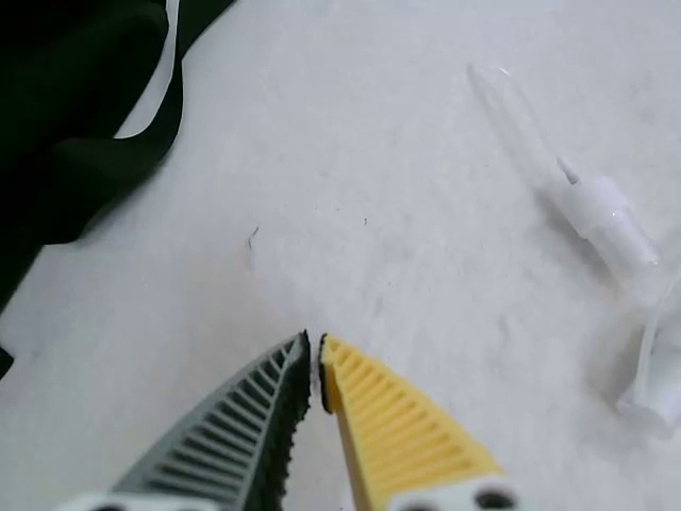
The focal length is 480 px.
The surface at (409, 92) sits 271 mm from the camera.
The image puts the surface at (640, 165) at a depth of 216 mm.
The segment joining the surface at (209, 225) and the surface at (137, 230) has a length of 43 mm.
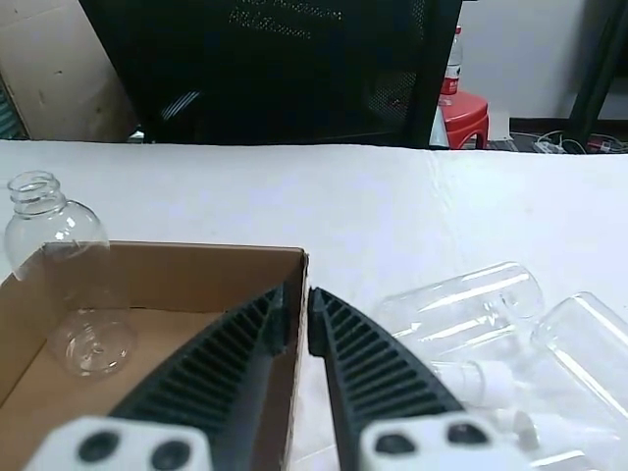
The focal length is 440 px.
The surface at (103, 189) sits 392 mm from the camera.
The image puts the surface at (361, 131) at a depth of 633 mm.
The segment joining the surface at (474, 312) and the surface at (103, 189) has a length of 322 mm.
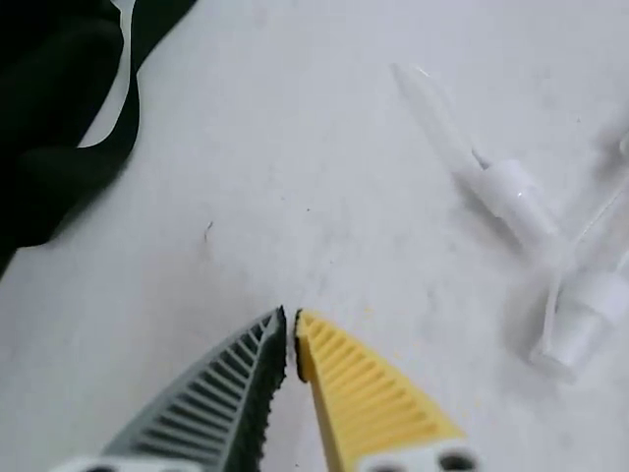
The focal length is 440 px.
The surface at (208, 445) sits 82 mm from the camera.
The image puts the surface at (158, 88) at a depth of 321 mm.
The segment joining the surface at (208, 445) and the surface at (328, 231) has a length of 158 mm.
